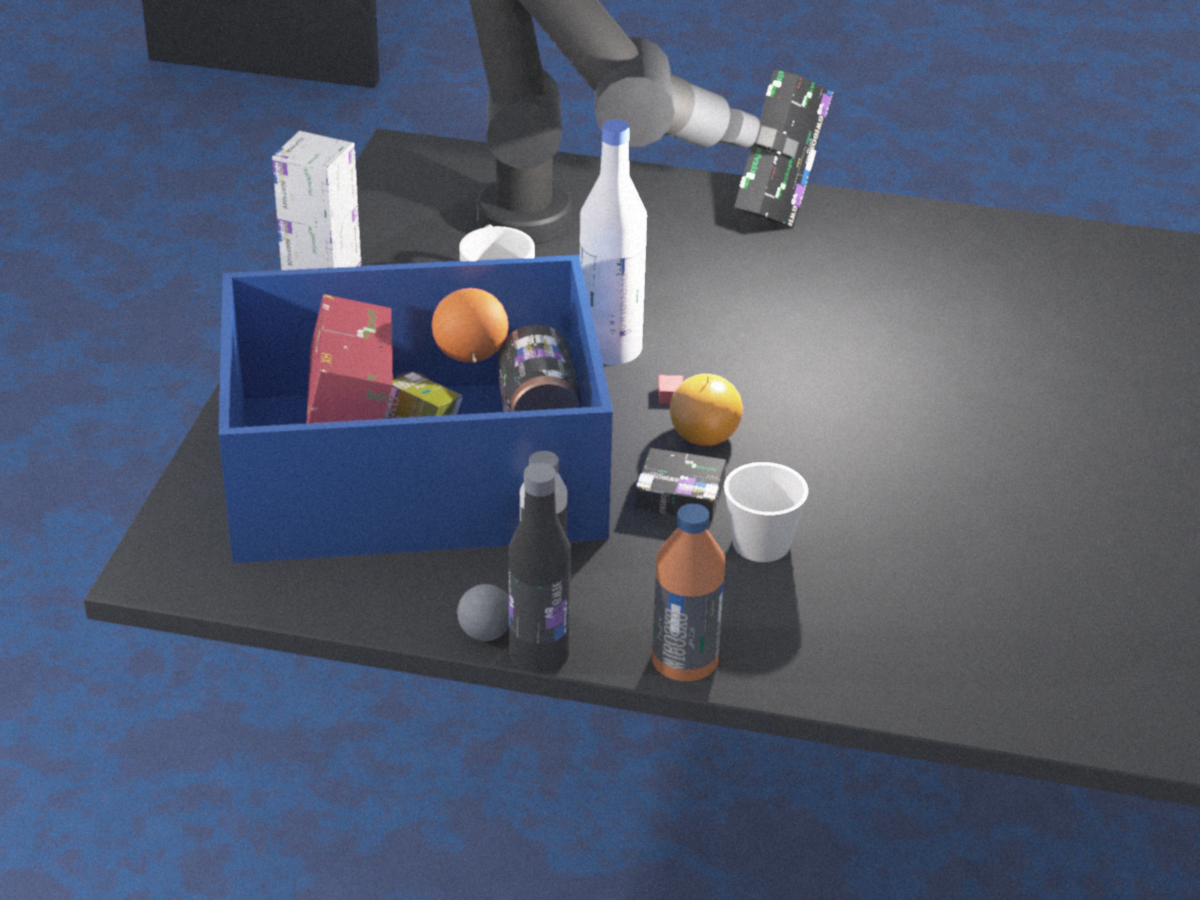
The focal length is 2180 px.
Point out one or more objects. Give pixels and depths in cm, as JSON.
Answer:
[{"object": "box", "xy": [679, 482], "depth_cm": 237.1}, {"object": "block", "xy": [668, 387], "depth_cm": 253.0}]

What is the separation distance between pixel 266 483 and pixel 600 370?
367 mm

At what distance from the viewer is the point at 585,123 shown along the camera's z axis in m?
4.480

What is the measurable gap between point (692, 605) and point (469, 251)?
0.744 m

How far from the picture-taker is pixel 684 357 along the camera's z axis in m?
2.611

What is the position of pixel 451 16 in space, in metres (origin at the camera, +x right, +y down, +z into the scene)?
(-0.331, -0.966, 4.854)

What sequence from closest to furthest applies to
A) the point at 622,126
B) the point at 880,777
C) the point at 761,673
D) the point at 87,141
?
the point at 761,673 → the point at 622,126 → the point at 880,777 → the point at 87,141

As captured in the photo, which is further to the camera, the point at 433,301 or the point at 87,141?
the point at 87,141

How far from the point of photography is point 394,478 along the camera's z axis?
225.3cm

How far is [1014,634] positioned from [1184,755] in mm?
219

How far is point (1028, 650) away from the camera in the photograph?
221.2 centimetres

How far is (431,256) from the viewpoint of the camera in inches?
109.36

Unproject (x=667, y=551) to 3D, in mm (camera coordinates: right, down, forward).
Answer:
(65, 98, 2098)

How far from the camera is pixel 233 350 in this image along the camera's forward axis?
237.0 centimetres

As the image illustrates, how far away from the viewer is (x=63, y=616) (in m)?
3.257

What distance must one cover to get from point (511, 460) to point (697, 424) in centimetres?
26.6

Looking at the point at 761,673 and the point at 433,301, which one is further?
the point at 433,301

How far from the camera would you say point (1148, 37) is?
4839mm
